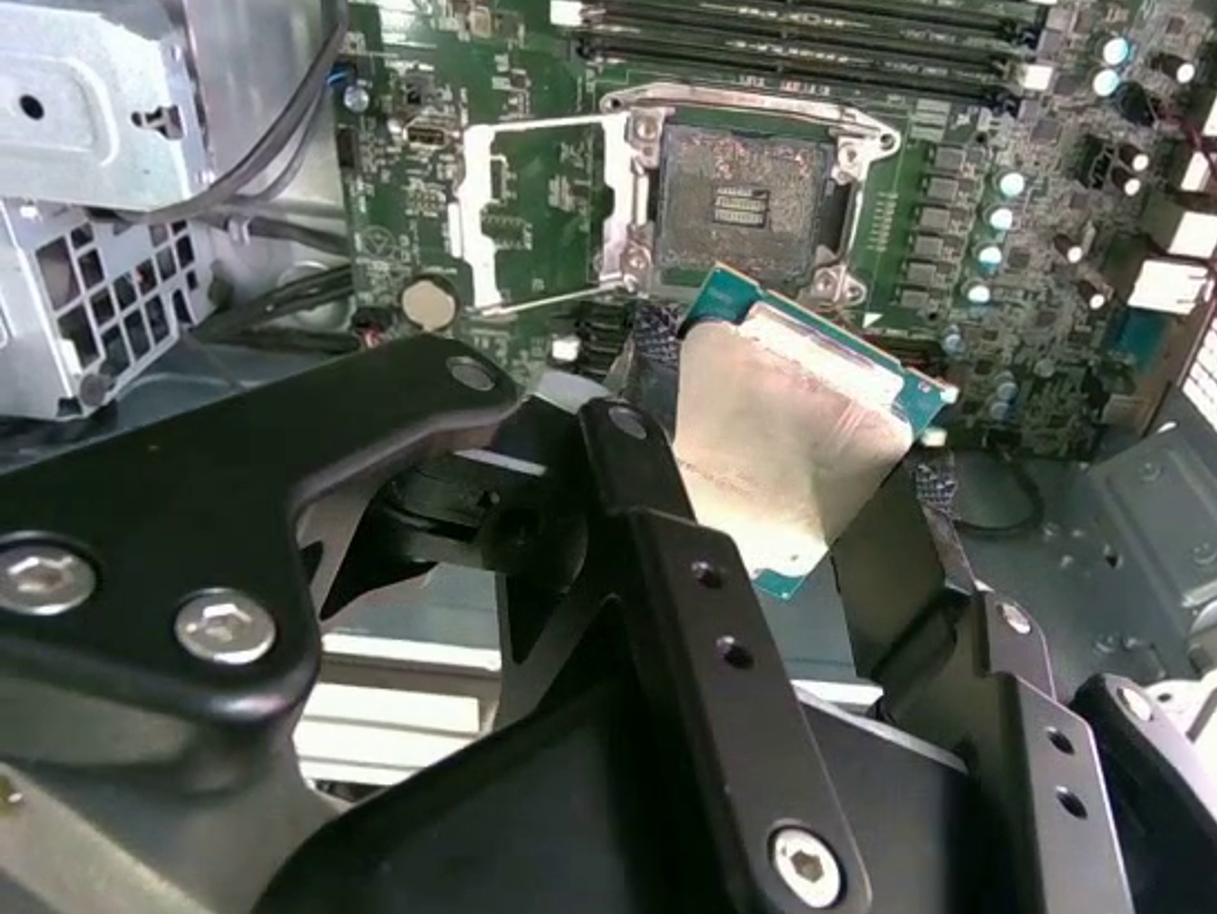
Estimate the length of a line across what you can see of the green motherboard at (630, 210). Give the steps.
Physical span ≈ 28.4 cm
Edges: (351, 210), (1140, 210)
Apparent span = 1140 - 351 = 789 px
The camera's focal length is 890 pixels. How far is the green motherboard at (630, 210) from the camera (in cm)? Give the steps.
Distance = focal length × physical span / apparent span = 890 × 28.4 / 789 = 32.0 cm
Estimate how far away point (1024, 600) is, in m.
0.300
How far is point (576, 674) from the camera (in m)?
0.089
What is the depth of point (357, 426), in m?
0.089
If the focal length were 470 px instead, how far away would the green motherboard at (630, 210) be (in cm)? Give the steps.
Distance = focal length × physical span / apparent span = 470 × 28.4 / 789 = 16.9 cm
